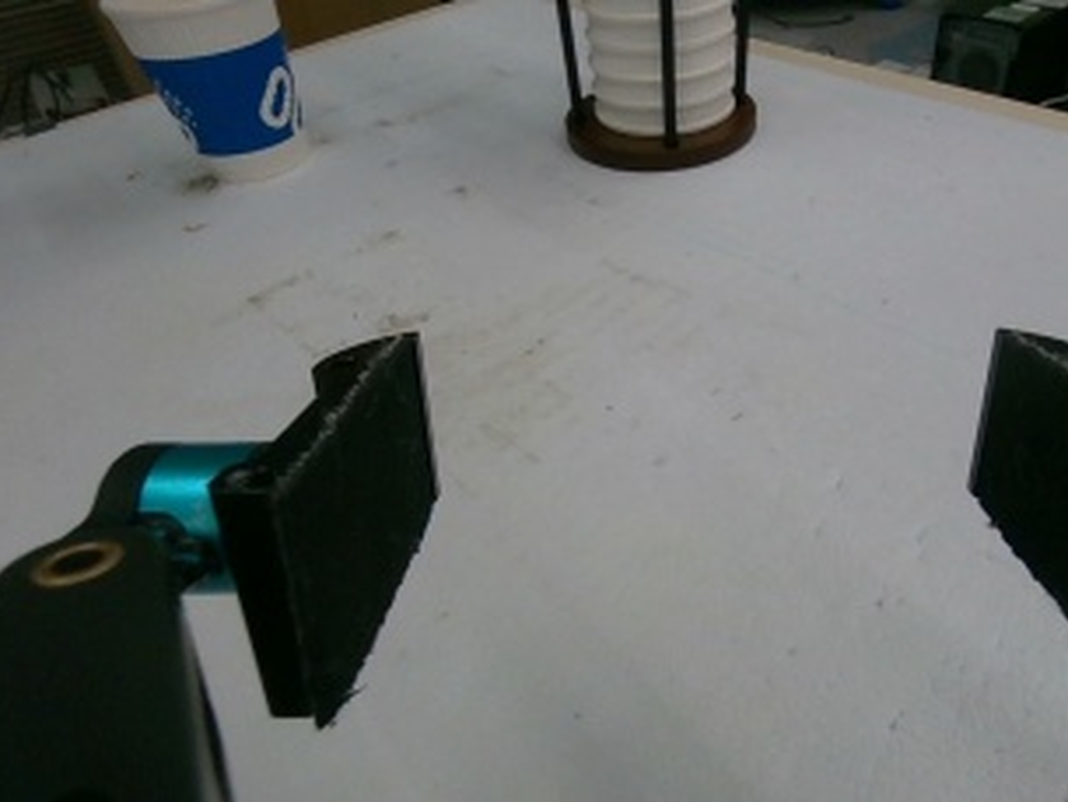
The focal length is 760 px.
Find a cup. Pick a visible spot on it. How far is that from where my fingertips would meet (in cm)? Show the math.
Where the fingertips would meet: pixel (704, 463), depth ≈ 11.2 cm
Cup: pixel (208, 47), depth ≈ 37.1 cm
Ahead = object depth - fingertip depth = 37.1 - 11.2 = 25.9 cm
Right of the fingertips ≈ -22.3 cm
Down from the fingertips ≈ -18.9 cm
Total distance = √(ahead² + right² + down²) = √(25.9² + (-22.3)² + (-18.9)²) = 39.1 cm
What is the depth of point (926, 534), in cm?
21.6
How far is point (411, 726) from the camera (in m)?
0.19
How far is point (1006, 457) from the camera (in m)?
0.10
